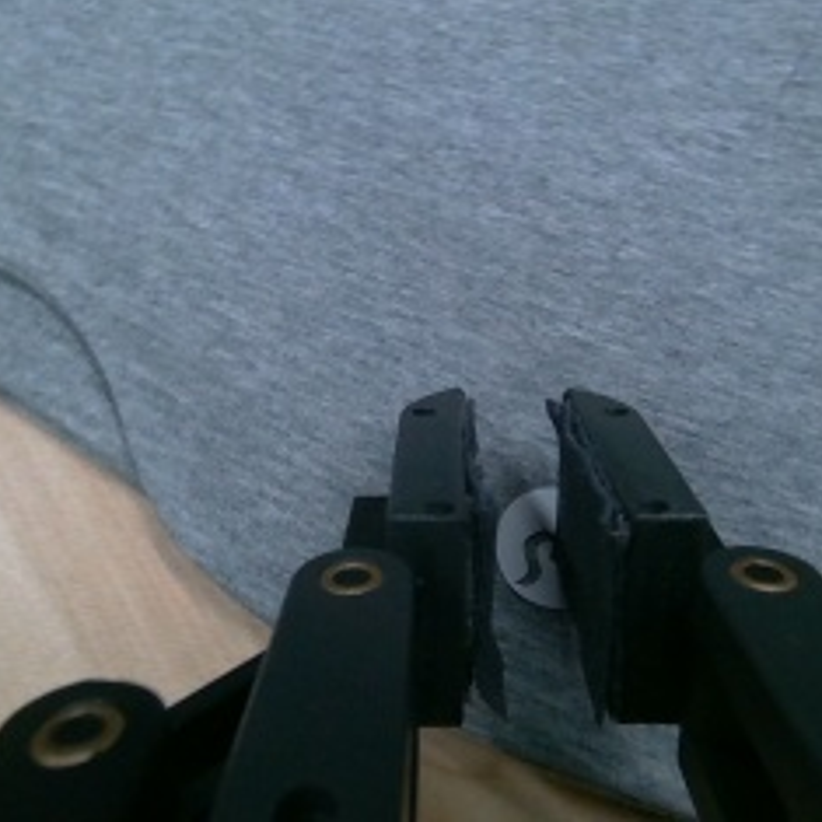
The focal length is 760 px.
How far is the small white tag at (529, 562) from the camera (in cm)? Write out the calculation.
True size ≈ 1.3 cm
Edge pixels: (526, 495), (532, 604)
Apparent size = √((532 - 526)² + (604 - 495)²) = 109 px
Distance from the camera = focal length × true size / apparent size = 760 × 1.3 / 109 = 9.1 cm
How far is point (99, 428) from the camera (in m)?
0.103
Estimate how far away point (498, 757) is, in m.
0.089
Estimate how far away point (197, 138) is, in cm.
12.8
